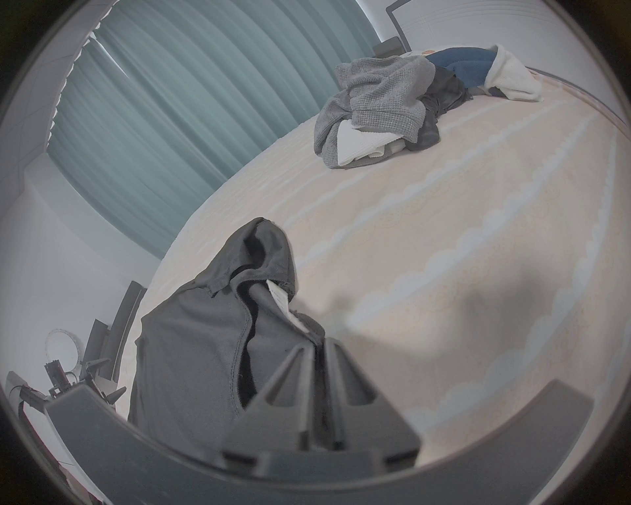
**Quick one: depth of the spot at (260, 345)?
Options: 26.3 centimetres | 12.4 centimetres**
12.4 centimetres

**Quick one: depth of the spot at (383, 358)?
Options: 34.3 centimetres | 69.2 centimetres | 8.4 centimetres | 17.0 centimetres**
8.4 centimetres

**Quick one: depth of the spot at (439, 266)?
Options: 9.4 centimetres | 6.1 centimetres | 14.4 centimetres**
9.4 centimetres

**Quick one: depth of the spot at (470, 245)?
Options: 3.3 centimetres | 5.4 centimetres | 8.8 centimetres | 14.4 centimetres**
8.8 centimetres

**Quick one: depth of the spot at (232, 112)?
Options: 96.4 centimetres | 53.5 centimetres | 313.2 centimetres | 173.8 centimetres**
96.4 centimetres

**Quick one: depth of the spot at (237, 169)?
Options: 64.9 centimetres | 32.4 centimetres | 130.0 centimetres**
130.0 centimetres

